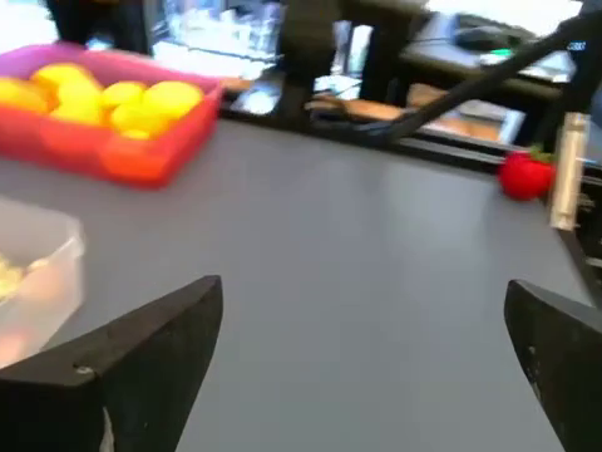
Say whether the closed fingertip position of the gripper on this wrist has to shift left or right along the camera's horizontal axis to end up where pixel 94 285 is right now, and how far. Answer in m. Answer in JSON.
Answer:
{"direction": "left", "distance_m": 0.183}

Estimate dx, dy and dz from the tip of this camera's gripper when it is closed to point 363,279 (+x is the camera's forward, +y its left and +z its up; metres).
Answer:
(0.272, -0.043, -0.030)

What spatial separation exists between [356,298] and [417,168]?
0.899 feet

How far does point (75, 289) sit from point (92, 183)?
0.173 metres

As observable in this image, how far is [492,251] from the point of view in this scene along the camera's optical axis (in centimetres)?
43.9

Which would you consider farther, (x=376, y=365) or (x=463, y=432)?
(x=376, y=365)

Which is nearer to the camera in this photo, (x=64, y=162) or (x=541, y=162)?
(x=64, y=162)

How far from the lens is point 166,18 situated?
2287 mm

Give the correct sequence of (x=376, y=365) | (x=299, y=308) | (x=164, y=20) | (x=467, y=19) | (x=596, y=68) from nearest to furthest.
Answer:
(x=376, y=365), (x=299, y=308), (x=596, y=68), (x=467, y=19), (x=164, y=20)

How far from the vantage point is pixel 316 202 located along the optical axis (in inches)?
18.38

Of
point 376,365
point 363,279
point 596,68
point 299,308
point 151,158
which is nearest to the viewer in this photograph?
point 376,365

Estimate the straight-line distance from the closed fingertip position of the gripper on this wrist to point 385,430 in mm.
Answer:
205

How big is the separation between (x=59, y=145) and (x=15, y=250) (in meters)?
0.150

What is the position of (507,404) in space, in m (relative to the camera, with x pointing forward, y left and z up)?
(0.295, -0.156, -0.135)

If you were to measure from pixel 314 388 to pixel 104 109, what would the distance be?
40.0 cm

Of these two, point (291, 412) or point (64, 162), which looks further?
point (64, 162)

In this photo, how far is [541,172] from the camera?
500 mm

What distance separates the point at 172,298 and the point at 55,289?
22.9 centimetres

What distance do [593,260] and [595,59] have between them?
32.1 centimetres

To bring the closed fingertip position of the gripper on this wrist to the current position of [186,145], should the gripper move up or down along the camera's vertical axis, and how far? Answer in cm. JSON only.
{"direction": "up", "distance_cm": 11.2}

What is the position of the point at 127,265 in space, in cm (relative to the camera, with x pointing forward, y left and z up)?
(35.8, 14.9, -3.4)

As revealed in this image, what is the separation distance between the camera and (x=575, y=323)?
0.077 metres

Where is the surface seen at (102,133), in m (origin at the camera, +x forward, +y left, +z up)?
(0.409, 0.194, 0.090)

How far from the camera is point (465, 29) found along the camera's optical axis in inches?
37.32

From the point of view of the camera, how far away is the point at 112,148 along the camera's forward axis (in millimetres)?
417

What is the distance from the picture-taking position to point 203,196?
450 millimetres

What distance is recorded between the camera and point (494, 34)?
3.008 feet
